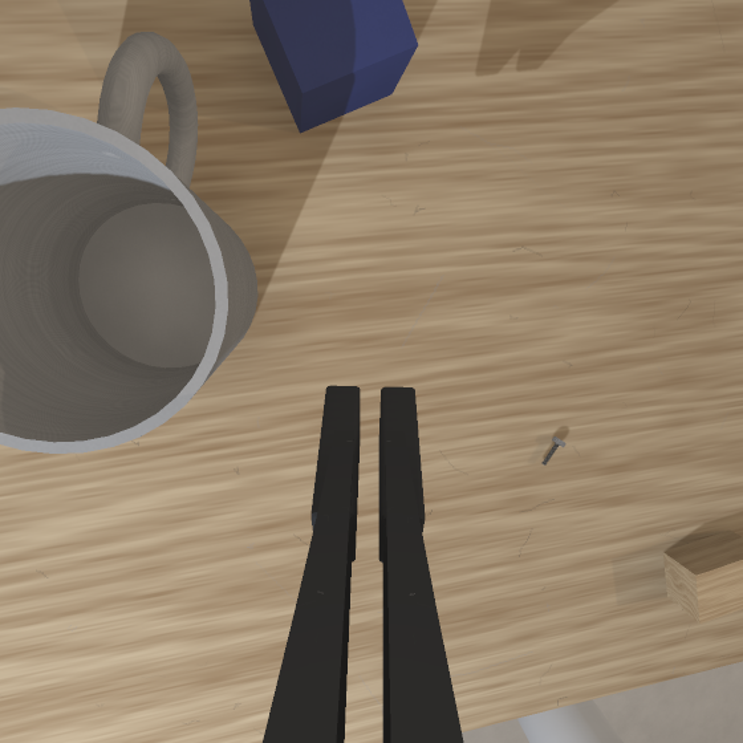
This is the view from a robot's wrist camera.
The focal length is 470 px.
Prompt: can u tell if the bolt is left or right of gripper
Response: right

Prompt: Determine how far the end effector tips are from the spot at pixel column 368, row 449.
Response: 12.7 centimeters

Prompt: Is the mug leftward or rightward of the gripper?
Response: left

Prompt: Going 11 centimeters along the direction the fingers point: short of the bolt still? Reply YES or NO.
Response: NO

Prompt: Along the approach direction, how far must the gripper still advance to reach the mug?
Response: 9.9 centimeters

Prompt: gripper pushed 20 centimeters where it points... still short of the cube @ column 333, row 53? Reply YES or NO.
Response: NO

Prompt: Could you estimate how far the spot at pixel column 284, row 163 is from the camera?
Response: 21.3 centimeters

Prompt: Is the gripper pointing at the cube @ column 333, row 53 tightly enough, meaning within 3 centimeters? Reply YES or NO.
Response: NO

